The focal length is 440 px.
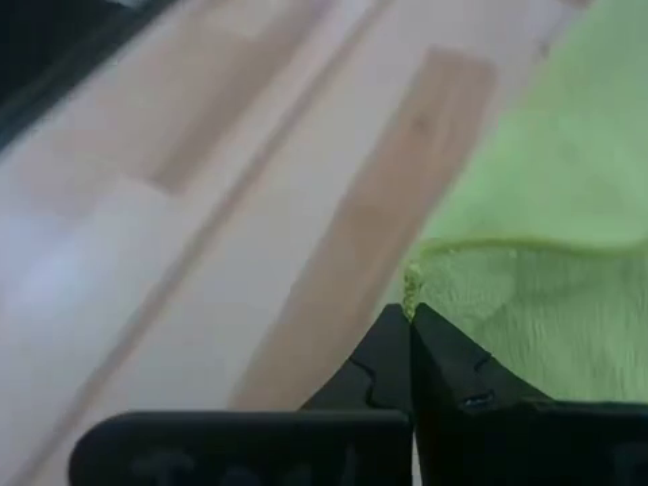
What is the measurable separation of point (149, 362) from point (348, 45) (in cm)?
17.8

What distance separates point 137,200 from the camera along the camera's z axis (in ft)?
0.585

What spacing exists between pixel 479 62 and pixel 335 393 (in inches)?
8.19

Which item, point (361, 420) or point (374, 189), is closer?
point (361, 420)

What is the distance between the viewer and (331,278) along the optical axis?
15.7cm

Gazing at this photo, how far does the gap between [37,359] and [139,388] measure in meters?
0.036

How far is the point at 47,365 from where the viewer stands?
0.145m

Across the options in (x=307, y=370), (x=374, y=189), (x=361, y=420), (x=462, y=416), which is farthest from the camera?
(x=374, y=189)

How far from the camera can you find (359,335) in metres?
0.145

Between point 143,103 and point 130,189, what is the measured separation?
0.051 meters

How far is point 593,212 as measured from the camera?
0.162m

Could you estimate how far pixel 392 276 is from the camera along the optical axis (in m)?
0.156

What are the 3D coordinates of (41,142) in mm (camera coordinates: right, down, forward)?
(-122, -43, 197)

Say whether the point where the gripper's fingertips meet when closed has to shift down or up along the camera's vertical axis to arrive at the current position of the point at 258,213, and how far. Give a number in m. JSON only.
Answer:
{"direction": "up", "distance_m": 0.030}

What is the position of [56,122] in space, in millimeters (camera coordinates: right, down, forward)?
(-119, -54, 204)

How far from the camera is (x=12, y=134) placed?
201 mm

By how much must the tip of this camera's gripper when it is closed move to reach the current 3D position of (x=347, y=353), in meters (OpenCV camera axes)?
(-0.011, 0.017, 0.034)

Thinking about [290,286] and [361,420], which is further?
[290,286]

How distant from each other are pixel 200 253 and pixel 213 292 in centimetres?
1.7

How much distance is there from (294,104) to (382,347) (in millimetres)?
154

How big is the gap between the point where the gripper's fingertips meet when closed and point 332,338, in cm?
4.2

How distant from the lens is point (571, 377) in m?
0.132

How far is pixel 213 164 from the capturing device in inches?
7.38

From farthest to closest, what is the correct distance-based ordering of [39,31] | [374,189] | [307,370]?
[39,31], [374,189], [307,370]

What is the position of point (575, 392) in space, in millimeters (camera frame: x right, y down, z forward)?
(79, 47, 130)

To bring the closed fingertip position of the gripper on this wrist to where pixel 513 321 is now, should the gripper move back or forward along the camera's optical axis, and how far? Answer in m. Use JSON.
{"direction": "forward", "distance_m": 0.032}
